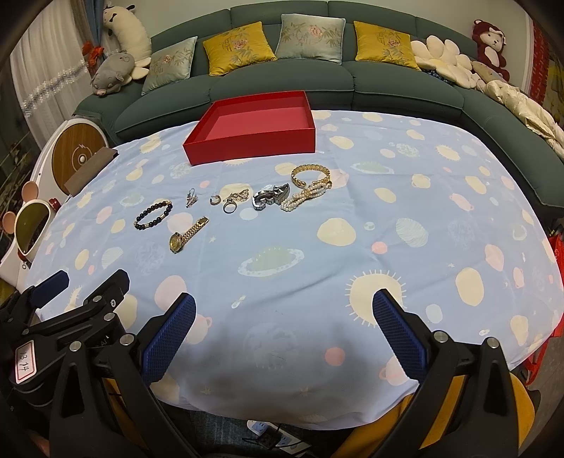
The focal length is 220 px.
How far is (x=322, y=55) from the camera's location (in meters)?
0.976

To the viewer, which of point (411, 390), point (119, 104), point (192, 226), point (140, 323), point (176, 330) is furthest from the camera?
point (119, 104)

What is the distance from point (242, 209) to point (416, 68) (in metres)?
1.421

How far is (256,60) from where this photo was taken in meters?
1.009

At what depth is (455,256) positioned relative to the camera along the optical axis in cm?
21.3

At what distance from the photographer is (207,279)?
0.235 metres

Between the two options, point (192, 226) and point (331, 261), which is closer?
point (331, 261)

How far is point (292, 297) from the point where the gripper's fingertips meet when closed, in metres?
0.092

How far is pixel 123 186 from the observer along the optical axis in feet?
1.269

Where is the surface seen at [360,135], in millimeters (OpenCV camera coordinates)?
(162, -192, 398)

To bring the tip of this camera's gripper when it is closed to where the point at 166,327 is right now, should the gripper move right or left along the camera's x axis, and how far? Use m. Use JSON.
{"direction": "left", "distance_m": 0.050}

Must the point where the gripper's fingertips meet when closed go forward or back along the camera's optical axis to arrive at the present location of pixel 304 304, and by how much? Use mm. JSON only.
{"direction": "forward", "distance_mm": 78}

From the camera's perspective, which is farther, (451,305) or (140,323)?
(140,323)

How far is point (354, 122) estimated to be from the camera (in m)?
0.437

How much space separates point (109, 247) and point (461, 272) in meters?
0.524

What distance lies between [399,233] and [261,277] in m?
0.179

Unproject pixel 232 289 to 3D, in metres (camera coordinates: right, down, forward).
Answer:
(-0.054, 0.066, 0.226)

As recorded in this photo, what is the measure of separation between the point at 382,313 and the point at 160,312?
232 millimetres

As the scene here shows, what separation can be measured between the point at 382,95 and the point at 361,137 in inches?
27.42

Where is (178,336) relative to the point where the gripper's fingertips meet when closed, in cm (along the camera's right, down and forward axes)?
(-4.9, 1.4, -4.5)

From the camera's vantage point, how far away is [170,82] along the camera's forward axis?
1.058 m

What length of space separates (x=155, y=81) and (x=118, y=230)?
4.533 feet

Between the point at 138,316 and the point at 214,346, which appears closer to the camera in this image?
the point at 214,346

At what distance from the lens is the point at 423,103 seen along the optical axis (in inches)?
31.21

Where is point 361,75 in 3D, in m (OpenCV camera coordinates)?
(0.385, -0.742, 0.812)

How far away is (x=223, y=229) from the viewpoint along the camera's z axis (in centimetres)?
28.0

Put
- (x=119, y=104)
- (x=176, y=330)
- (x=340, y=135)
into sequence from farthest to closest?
(x=119, y=104) > (x=340, y=135) > (x=176, y=330)
